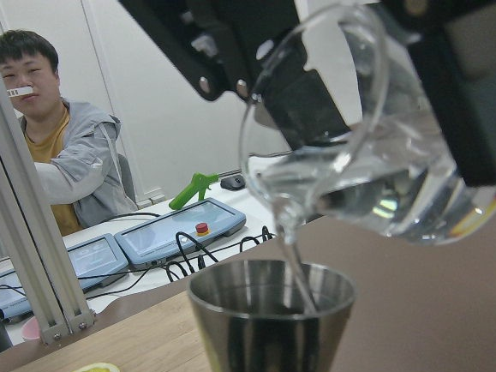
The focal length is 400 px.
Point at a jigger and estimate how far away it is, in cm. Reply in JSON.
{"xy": [270, 351], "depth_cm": 9.7}
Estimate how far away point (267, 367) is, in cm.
10.0
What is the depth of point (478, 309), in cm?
43.8
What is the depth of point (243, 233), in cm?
96.8
